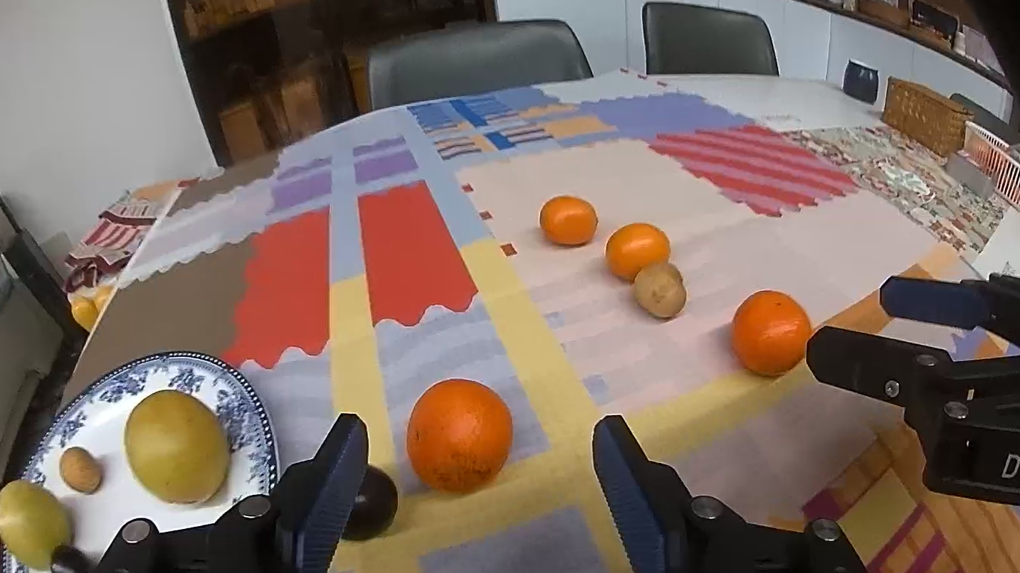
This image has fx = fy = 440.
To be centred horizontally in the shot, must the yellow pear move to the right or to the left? right
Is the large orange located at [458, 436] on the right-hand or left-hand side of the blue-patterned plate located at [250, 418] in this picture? right
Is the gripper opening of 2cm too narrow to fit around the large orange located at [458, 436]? Yes
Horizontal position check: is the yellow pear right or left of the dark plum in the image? left
